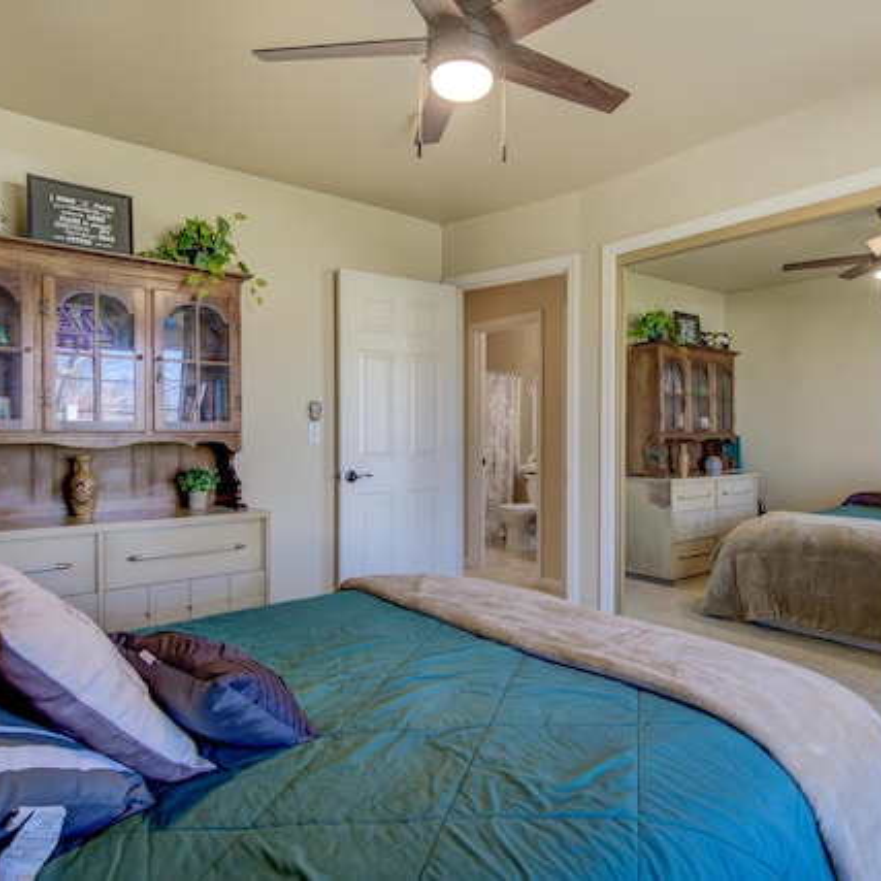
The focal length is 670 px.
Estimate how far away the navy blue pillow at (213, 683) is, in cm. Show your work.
Opposite edges: (121, 632), (293, 746)
Real span ≈ 34.3 cm
Span in the image = √((293 − 121)² + (746 − 632)²) = 206 px
Depth = focal length × real span ÷ span in the image = 670 × 34.3 ÷ 206 = 111.6 cm
